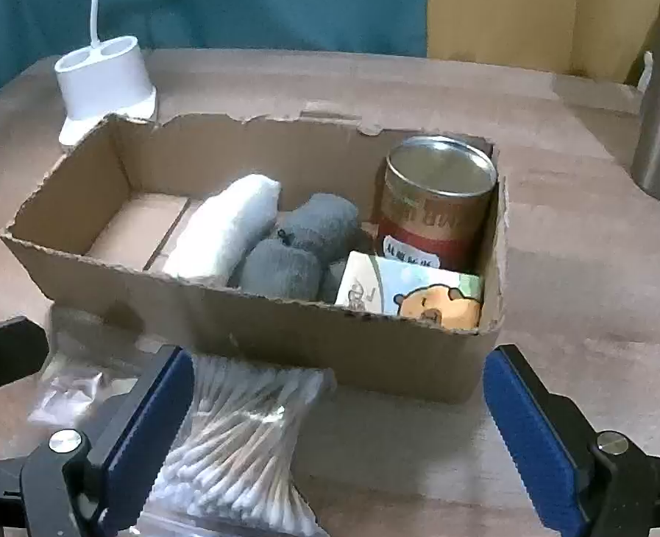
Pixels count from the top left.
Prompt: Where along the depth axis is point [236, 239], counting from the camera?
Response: 225 mm.

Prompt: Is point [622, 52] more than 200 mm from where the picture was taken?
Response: Yes.

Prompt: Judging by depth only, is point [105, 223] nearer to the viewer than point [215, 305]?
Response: No.

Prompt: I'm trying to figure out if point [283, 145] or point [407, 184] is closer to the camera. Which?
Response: Point [407, 184].

